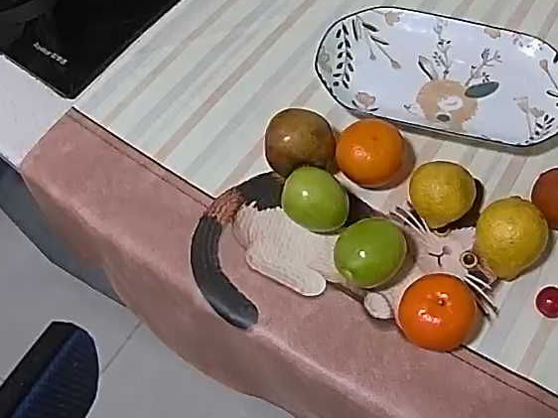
Operator: Which would take more copies to span the length of a table: the orange seen at [438, 313] or the floral plate seen at [421, 70]?
Robot: The orange
Operator: Is the statement that the floral plate seen at [421, 70] outsizes the orange seen at [438, 313] in real life untrue?
Robot: No
Operator: Sharing only one half of the picture, left or right, which half would mostly show the orange seen at [438, 313]?
Robot: Right
Operator: Sliding the floral plate seen at [421, 70] straight sideways out of the frame, which way is the longer trip, left or right?
Robot: Left
